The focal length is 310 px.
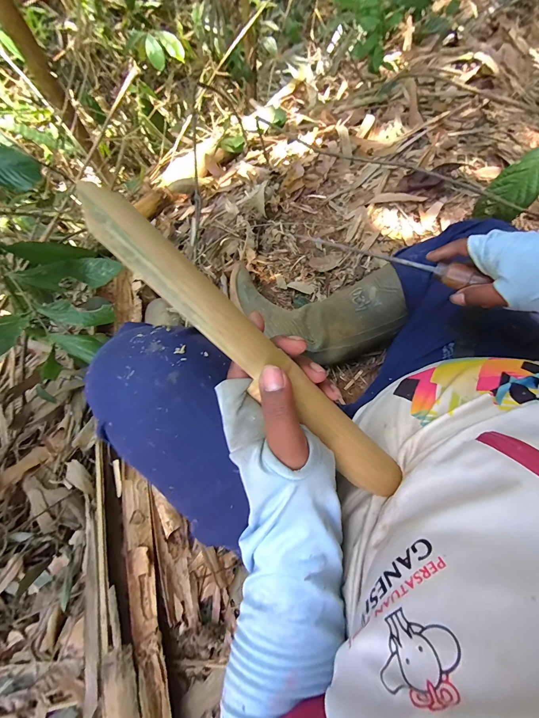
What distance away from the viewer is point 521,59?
927 millimetres

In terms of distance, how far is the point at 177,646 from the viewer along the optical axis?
0.511 meters

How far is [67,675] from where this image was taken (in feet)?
1.724

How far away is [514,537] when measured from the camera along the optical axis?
15.7 centimetres

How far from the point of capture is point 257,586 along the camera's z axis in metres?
0.246

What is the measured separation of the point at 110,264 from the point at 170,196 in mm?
539

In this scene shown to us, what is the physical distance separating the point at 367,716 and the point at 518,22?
194.3 cm

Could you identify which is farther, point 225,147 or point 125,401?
point 225,147

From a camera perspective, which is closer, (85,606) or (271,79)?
(85,606)

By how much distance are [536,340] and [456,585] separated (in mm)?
424

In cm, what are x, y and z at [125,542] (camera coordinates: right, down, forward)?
(-25.6, 32.6, 54.7)

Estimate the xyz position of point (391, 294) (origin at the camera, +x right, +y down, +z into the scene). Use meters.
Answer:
(0.210, -0.112, 0.529)

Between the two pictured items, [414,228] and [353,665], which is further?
[414,228]

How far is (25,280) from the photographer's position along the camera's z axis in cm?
57.5

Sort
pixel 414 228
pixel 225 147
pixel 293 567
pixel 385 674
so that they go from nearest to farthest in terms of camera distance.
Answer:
pixel 385 674 → pixel 293 567 → pixel 414 228 → pixel 225 147

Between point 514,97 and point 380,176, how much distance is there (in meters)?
0.492

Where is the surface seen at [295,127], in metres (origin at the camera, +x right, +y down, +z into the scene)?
(0.083, -0.749, 0.994)

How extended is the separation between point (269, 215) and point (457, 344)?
58.9cm

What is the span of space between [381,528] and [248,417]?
13.1 cm

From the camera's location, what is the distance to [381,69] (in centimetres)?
104.7

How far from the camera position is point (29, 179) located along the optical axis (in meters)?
0.503

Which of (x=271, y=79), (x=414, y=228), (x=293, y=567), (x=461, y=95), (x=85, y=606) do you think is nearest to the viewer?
(x=293, y=567)

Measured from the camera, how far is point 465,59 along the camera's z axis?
3.058 ft
